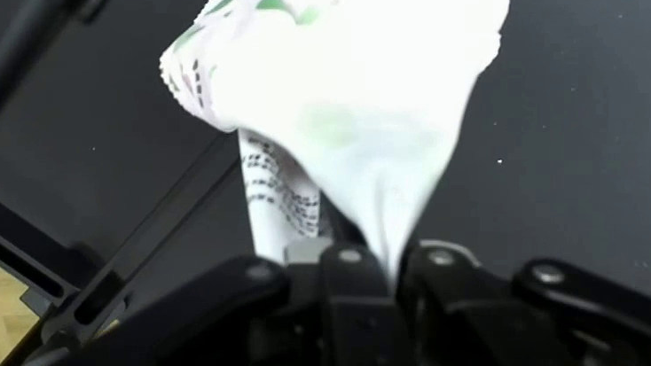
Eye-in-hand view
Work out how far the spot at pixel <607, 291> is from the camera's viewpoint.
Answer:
It's roughly 12.5 cm from the lens.
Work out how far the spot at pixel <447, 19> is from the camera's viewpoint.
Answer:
It's roughly 15.8 cm from the lens.
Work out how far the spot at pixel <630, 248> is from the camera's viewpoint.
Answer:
It's roughly 54.4 cm from the lens.
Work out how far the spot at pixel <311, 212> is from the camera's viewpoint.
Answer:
It's roughly 16.4 cm from the lens.
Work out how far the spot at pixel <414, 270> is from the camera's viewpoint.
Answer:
It's roughly 13.0 cm from the lens.
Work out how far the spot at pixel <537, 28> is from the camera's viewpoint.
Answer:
It's roughly 48.3 cm from the lens.
